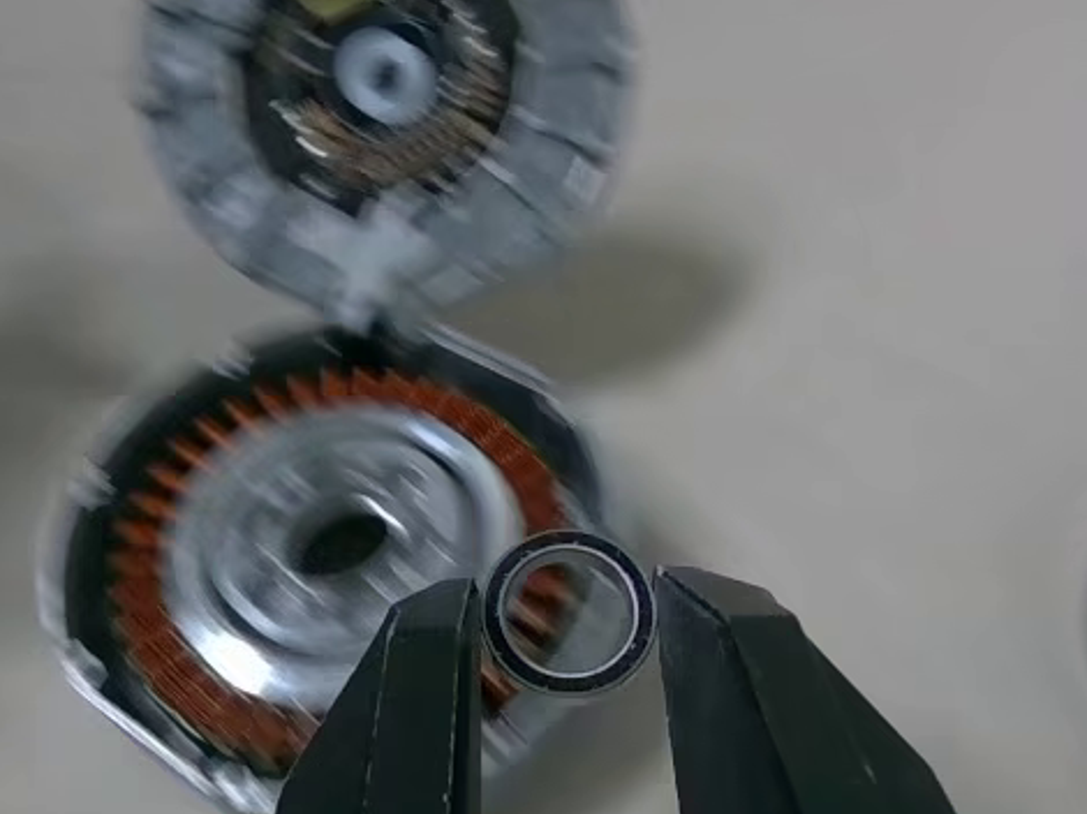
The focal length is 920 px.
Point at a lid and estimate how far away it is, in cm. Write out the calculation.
Location: (387, 126)
Edges: (151, 137), (618, 137)
Size in the image = 618 − 151 = 467 px
Physical size ≈ 8.9 cm
Distance from the camera = focal length × physical size / size in the image = 920 × 8.9 / 467 = 17.5 cm
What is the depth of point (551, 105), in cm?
17.5
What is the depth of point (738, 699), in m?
0.08
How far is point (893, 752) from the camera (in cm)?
7.1
